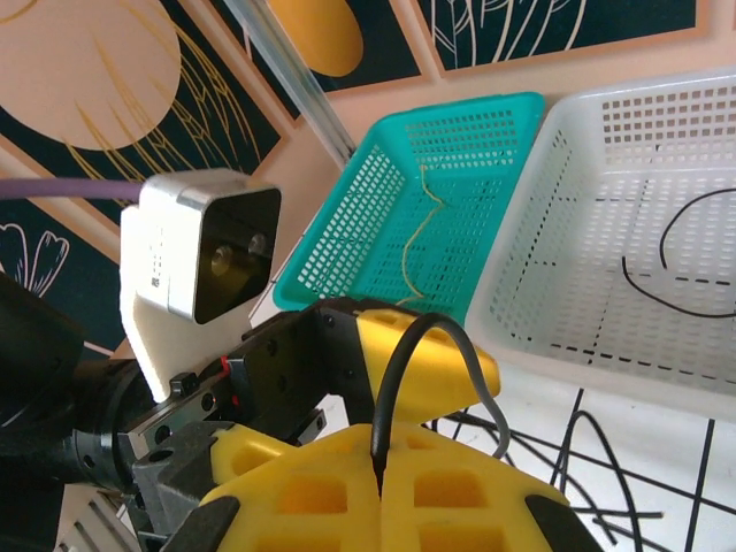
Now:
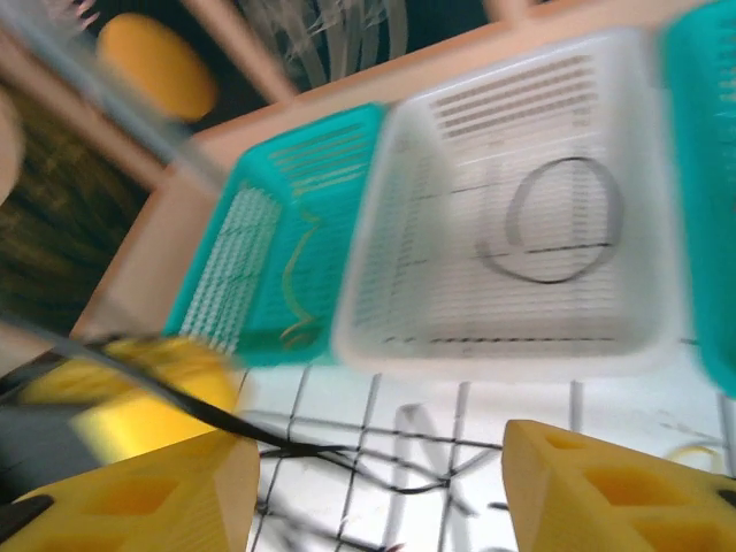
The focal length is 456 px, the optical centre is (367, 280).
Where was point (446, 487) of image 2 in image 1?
hidden
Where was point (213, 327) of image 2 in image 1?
[324, 283]
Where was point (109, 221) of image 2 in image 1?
[237, 160]
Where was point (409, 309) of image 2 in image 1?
[534, 309]
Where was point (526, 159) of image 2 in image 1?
[687, 181]
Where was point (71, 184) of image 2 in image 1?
[213, 119]
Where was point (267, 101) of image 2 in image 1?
[413, 72]
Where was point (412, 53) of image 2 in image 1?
[584, 47]
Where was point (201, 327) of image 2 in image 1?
[314, 281]
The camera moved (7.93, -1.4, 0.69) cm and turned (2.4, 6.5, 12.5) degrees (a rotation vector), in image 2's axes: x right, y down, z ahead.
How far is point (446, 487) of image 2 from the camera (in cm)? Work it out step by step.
Same point in image 1: hidden, so can't triangulate
Depth ~ 39.4 cm
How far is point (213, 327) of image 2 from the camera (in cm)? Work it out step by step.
Same point in image 1: (324, 283)
Lens distortion: small
With the camera's turn undone = (324, 283) rotated by (-2.4, -6.5, -12.5) degrees = (275, 317)
Shift in x = 275 - 213 = 62 px
Pixels from centre = 275 - 367 = -92 px
Depth = (focal length * move right - pixels from centre * move ahead) / shift = (456 * 7.93 - (-92) * 0.69) / 62 = (3616.08 - (-63.48)) / 62 = 3679.56 / 62 = 59.3 cm
